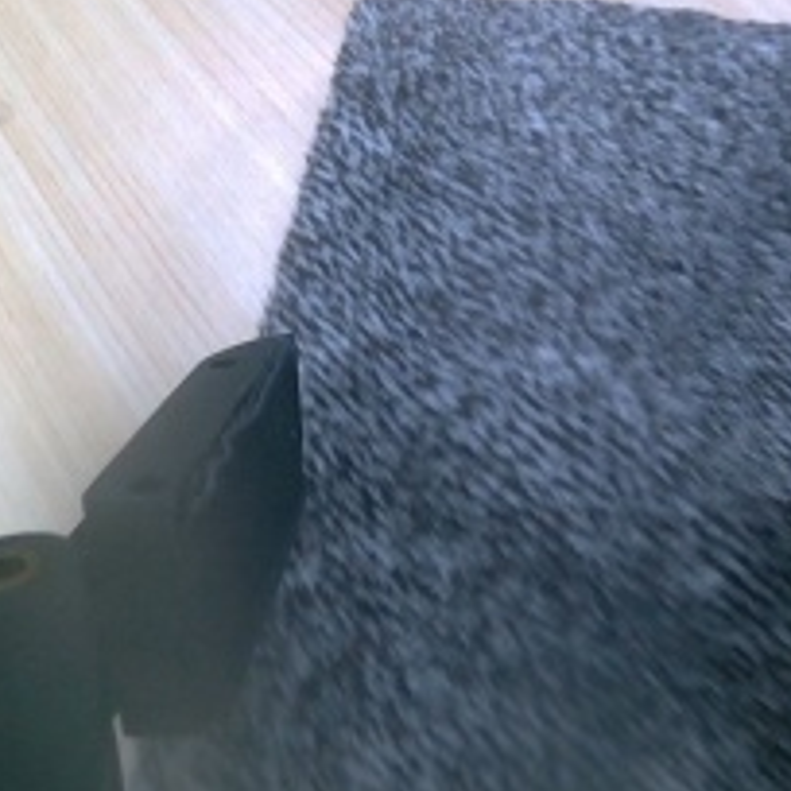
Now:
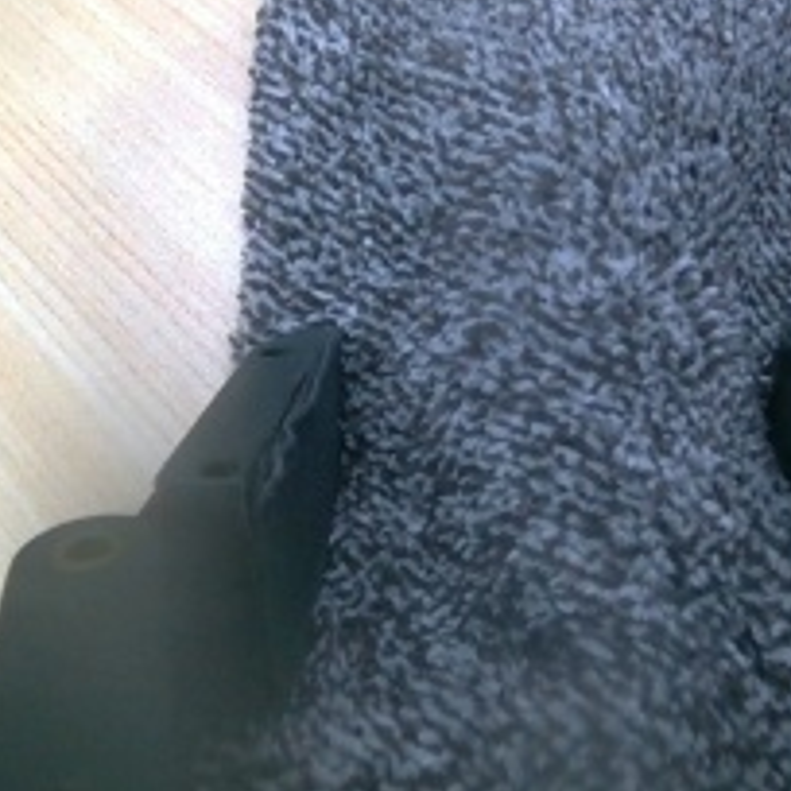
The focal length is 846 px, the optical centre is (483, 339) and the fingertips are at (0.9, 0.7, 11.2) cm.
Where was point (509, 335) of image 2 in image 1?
[495, 405]
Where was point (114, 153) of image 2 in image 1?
[189, 210]
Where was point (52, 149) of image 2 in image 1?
[140, 201]
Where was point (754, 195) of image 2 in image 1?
[729, 314]
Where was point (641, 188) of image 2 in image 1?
[610, 306]
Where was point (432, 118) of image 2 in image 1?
[450, 220]
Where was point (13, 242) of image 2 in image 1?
[99, 282]
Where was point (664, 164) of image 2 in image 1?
[631, 288]
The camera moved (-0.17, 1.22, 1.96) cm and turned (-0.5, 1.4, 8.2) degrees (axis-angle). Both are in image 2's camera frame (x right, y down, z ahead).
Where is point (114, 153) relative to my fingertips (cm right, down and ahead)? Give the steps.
Match in image 1: (189, 210)
Lens distortion: small
With the camera's turn undone = (189, 210) rotated by (0.5, -1.4, -8.2) degrees = (149, 246)
Shift in y = 246 - 153 = 93 px
Pixels from centre = 246 - 339 = -93 px
Depth = (focal length · move down - pixels from centre · move ahead) / shift = (846 · 1.22 - (-93) · 1.96) / 93 = (1032.12 - (-182.28)) / 93 = 1214.4 / 93 = 13.1 cm
Right of the camera = (x - centre x) · depth / focal length = (114 - 483) · 13.1 / 846 = -5.7 cm
Down from the camera = (y - centre y) · depth / focal length = (153 - 339) · 13.1 / 846 = -2.9 cm
Offset = (right, down, depth) - fingertips = (-5.7, -2.9, 13.1) - (0.9, 0.7, 11.2) = (-6.6, -3.6, 1.9) cm
Between the fingers? no
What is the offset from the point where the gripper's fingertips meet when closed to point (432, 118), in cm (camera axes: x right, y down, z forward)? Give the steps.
Match in image 1: (450, 220)
Lens distortion: small
With the camera's turn undone = (450, 220) rotated by (0.5, -1.4, -8.2) degrees = (412, 220)
Shift in y = 220 - 118 = 102 px
Pixels from centre = 220 - 339 = -119 px
Depth = (focal length · move down - pixels from centre · move ahead) / shift = (846 · 1.22 - (-119) · 1.96) / 102 = (1032.12 - (-233.24)) / 102 = 1265.36 / 102 = 12.4 cm
Right of the camera = (x - centre x) · depth / focal length = (432 - 483) · 12.4 / 846 = -0.7 cm
Down from the camera = (y - centre y) · depth / focal length = (118 - 339) · 12.4 / 846 = -3.2 cm
Offset = (right, down, depth) - fingertips = (-0.7, -3.2, 12.4) - (0.9, 0.7, 11.2) = (-1.6, -3.9, 1.2) cm
Between the fingers? no
